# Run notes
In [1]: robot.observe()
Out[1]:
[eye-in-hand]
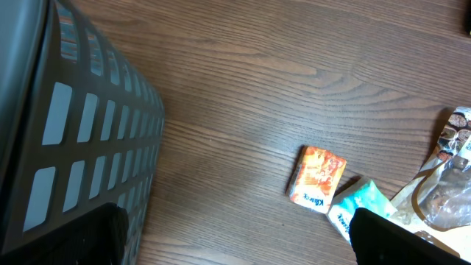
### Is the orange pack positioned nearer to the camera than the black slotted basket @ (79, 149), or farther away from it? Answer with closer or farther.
farther

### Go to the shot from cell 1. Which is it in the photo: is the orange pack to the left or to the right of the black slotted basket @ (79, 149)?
right

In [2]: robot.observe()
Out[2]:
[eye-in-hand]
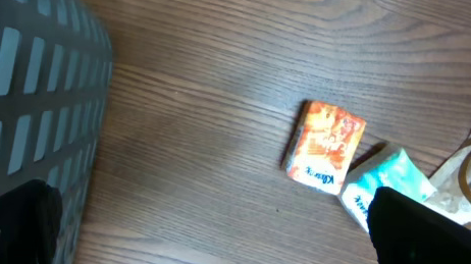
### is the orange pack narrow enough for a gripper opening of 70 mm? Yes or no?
yes

